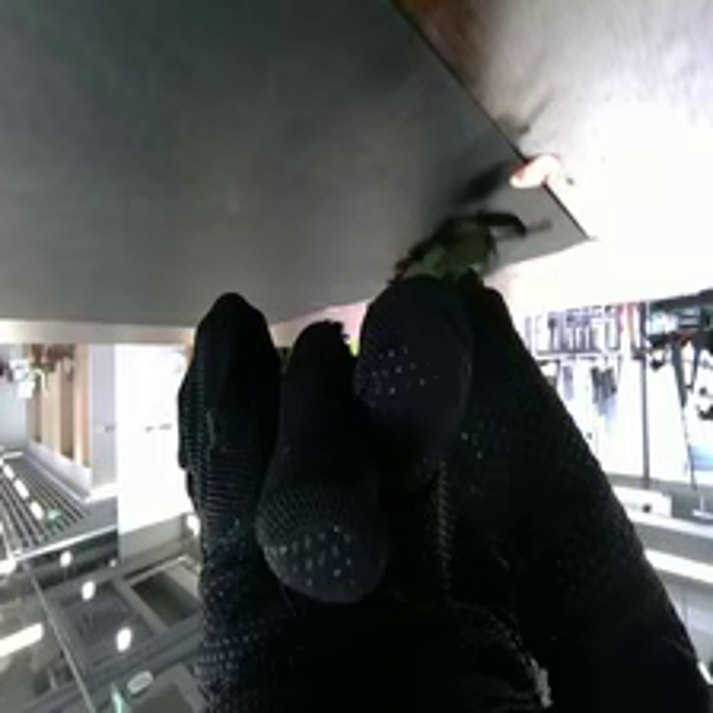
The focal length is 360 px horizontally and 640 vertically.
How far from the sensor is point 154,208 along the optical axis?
10.7 centimetres

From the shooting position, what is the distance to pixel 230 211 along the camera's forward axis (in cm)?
11.0

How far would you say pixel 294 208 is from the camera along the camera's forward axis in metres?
0.110

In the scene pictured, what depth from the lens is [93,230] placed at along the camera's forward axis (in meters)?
0.119

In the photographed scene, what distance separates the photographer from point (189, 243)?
0.424ft

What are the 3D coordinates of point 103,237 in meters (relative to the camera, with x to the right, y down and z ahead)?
(-0.089, -0.023, 0.124)

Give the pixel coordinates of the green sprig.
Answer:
(453,249)

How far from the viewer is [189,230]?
120 millimetres

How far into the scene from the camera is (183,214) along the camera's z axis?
0.363 ft

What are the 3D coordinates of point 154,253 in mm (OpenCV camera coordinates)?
(-79, -22, 137)

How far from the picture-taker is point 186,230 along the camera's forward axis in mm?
120
